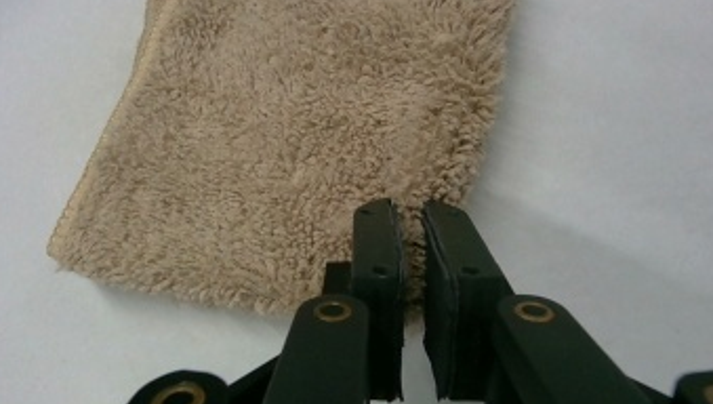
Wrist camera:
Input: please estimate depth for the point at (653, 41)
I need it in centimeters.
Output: ~12.6 centimeters
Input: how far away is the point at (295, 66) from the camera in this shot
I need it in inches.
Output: ~5.7 inches
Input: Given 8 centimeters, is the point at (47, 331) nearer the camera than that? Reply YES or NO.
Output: NO
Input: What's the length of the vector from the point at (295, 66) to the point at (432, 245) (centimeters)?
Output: ~8.6 centimeters
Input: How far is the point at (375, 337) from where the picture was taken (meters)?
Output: ~0.074 meters
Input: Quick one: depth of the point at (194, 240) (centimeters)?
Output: ~12.8 centimeters
